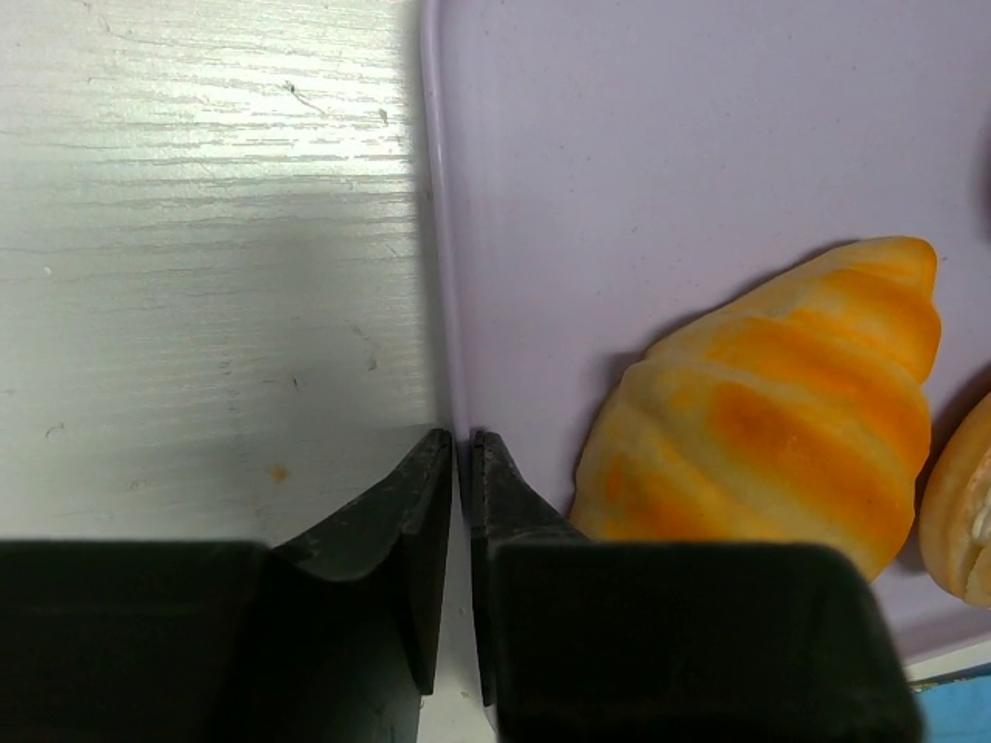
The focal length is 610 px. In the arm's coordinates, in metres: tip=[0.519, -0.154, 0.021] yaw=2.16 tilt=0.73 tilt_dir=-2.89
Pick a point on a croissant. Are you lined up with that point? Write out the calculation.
Croissant: pixel (771, 421)
Where the gripper would land, going straight down: (461, 445)
Offset right in the picture ≈ 0.050 m
Offset up in the picture ≈ 0.014 m
Picture right, in the arm's axes = (cos(yaw), sin(yaw)) = (cos(2.16), sin(2.16)) = (-0.556, 0.831)
Picture up, in the arm's axes = (-sin(yaw), cos(yaw)) = (-0.831, -0.556)
Move = offset right × picture right + offset up × picture up = 0.050 × (-0.556, 0.831) + 0.014 × (-0.831, -0.556) = (-0.039, 0.034) m
Target = tip + move = (0.519, -0.154) + (-0.039, 0.034) = (0.480, -0.120) m
Length of the move = √((-0.039)² + 0.034²) = 0.052 m
Lined up (within 0.02 m)? 0.052 ≥ 0.02, so no
